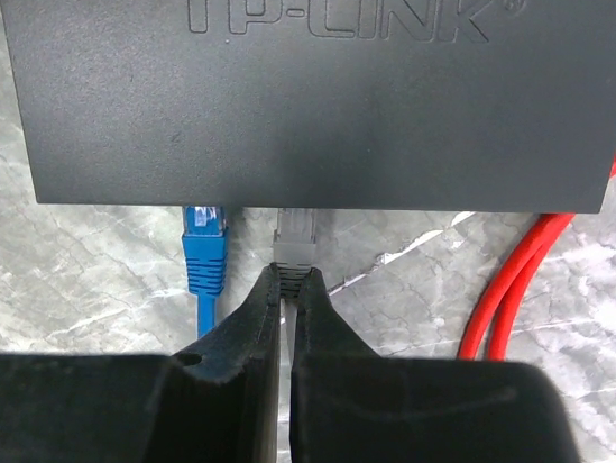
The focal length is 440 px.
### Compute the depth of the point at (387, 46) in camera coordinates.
Around 10.7 centimeters.

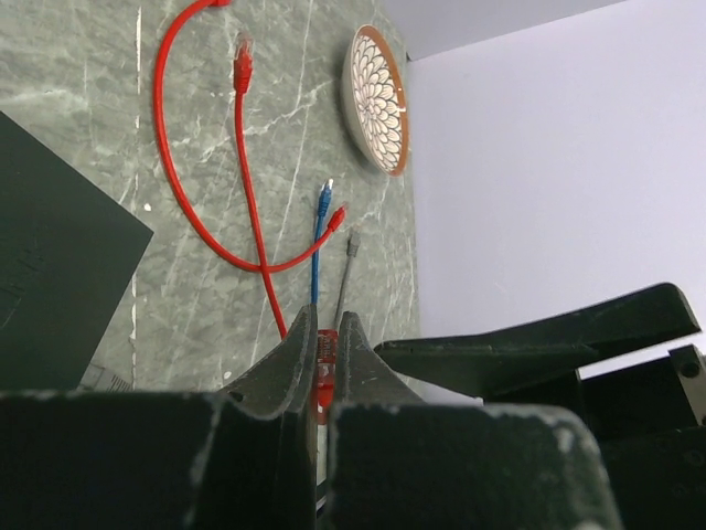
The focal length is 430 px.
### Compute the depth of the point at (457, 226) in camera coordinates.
Around 82.7 centimeters.

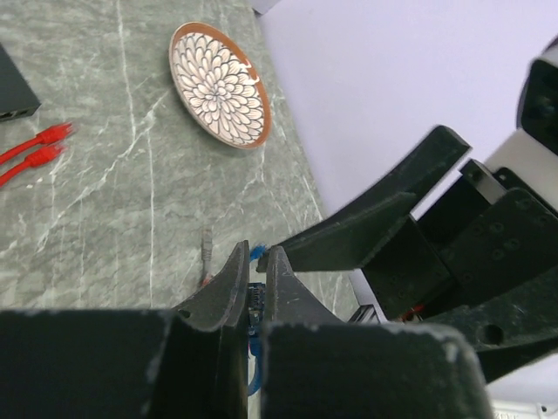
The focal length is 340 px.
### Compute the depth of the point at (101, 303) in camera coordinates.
Around 33.1 centimeters.

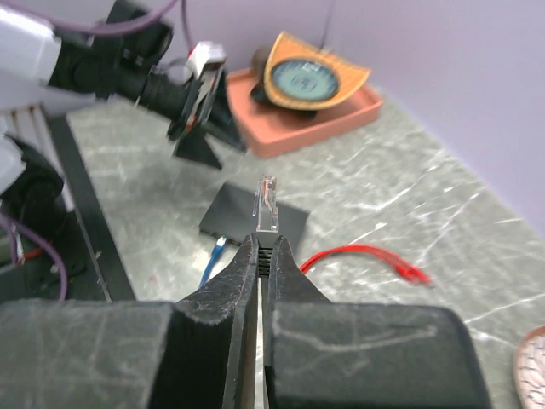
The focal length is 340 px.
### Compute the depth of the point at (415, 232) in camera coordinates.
Around 61.5 centimeters.

